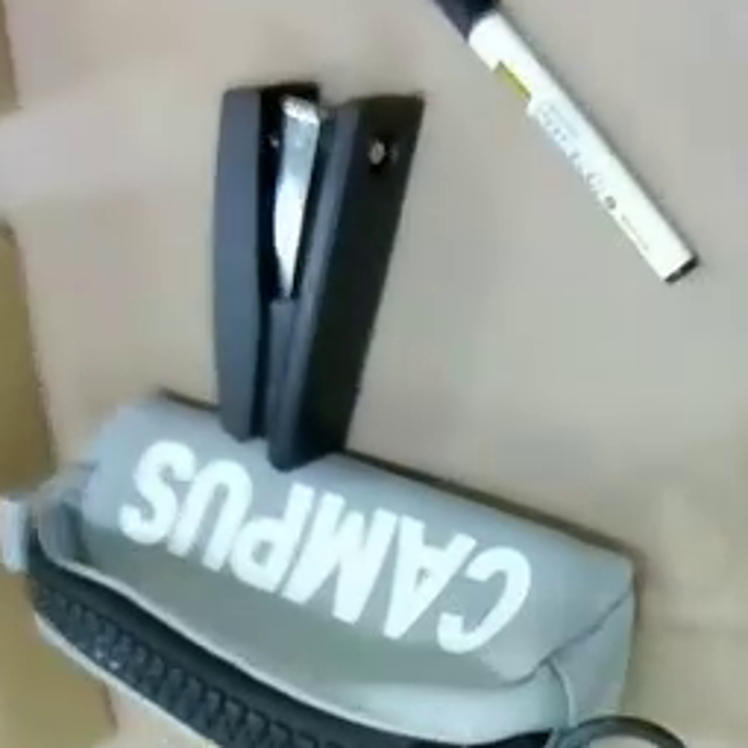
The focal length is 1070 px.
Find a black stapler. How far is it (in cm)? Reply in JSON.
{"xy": [309, 174], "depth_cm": 29.8}
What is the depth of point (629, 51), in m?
0.263
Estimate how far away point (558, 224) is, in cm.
29.1
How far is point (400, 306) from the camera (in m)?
0.325
